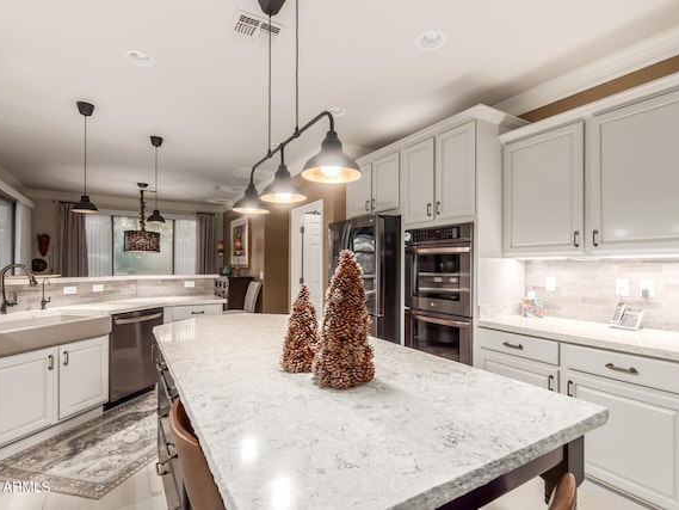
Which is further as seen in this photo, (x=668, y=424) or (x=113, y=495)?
(x=113, y=495)

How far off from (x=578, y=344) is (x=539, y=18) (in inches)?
72.1

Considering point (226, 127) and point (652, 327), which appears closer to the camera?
point (652, 327)

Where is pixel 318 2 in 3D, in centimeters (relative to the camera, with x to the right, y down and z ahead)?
(-11, -130, 187)

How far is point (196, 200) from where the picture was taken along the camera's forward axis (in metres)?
7.78

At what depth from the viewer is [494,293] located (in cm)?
266

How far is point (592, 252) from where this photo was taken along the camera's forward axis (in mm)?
2198

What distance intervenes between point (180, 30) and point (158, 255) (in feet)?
22.1

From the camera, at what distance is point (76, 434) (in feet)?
9.15

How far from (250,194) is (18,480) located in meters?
2.21

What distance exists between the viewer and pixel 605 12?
1.90 meters

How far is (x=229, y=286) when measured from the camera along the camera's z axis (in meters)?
5.70

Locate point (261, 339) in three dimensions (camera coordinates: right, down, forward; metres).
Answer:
(-0.39, 0.43, 1.83)

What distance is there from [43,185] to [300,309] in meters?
7.17

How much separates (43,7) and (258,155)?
272 cm

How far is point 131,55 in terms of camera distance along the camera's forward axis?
2376 millimetres

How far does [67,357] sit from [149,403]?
891 millimetres

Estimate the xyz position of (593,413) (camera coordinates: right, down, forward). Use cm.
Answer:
(67, 42, 93)

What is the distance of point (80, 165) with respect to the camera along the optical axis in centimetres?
510

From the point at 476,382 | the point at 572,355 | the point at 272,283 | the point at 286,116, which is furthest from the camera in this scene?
the point at 272,283

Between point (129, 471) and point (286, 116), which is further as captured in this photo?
point (286, 116)

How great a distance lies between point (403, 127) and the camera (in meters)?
3.54

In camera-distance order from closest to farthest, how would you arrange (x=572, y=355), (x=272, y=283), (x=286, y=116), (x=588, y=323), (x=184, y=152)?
1. (x=572, y=355)
2. (x=588, y=323)
3. (x=286, y=116)
4. (x=184, y=152)
5. (x=272, y=283)
